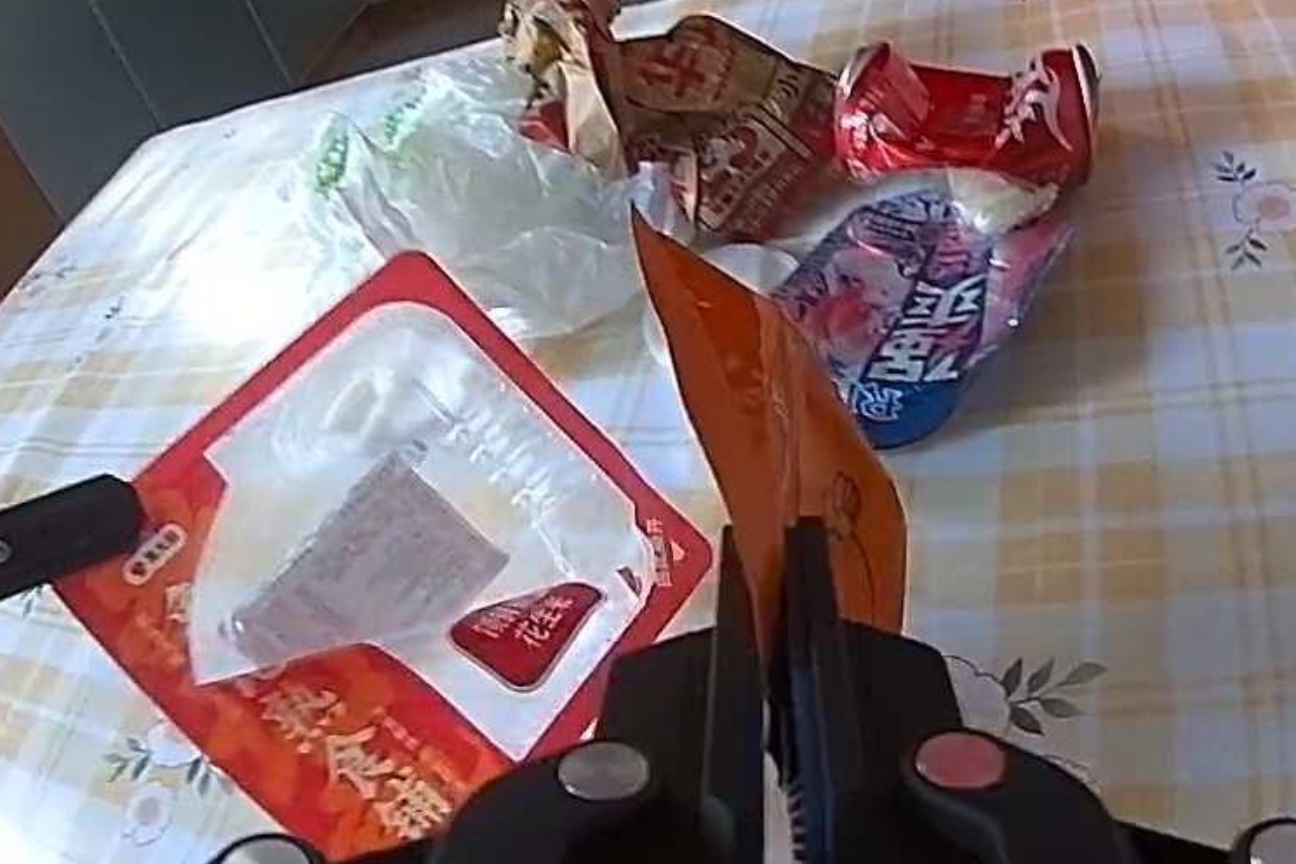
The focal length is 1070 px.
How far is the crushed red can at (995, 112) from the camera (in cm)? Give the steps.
Physical size ≈ 9.7 cm
Endpoints: (836, 105), (1095, 117)
Size in the image = √((1095 - 836)² + (117 - 105)²) = 259 px
Depth = focal length × physical size / size in the image = 1070 × 9.7 / 259 = 40.1 cm
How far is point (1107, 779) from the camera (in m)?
0.237
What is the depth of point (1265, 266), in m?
0.351
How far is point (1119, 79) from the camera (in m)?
0.463
